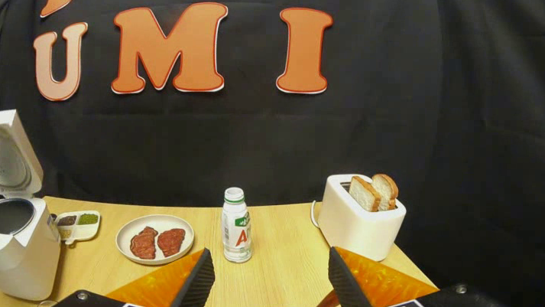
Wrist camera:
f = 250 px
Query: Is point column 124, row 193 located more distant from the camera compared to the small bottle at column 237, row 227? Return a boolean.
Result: True
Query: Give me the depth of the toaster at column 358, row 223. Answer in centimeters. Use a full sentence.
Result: The toaster at column 358, row 223 has a depth from the camera of 42.3 centimeters.
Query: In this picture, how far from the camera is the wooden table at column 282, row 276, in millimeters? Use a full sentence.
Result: In camera coordinates, the wooden table at column 282, row 276 has a depth of 454 millimeters.
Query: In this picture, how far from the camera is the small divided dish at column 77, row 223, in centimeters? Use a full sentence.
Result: From the viewpoint of this photo, the small divided dish at column 77, row 223 is 51.2 centimeters away.
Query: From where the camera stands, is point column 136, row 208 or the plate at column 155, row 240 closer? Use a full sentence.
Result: Of point column 136, row 208 and the plate at column 155, row 240, nearest the camera position is the plate at column 155, row 240.
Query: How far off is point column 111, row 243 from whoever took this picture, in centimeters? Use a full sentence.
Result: The z-distance from the camera to point column 111, row 243 is 48.9 centimeters.
